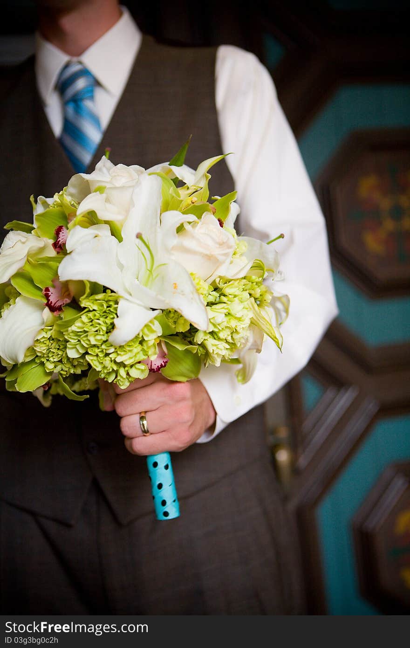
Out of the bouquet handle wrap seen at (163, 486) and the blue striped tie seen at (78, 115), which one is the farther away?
the blue striped tie
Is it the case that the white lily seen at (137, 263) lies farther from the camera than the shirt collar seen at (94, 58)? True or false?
false
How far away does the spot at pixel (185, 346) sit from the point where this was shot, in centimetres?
83.8 cm
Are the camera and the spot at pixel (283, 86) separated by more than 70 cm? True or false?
true
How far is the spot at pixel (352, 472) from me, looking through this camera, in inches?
61.1 in
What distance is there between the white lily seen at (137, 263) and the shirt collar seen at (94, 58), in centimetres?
46.6 cm
